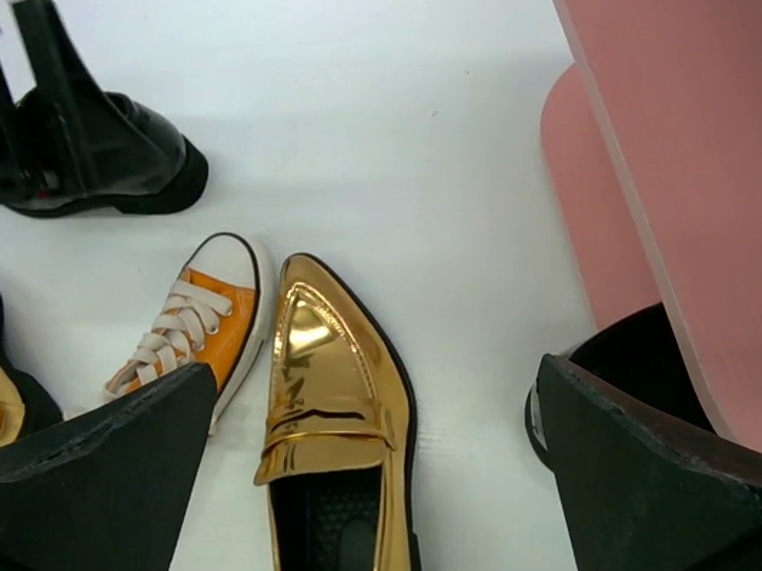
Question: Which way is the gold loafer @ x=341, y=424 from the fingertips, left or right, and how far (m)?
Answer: 0.027 to the left

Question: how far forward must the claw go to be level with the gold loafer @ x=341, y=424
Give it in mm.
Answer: 86

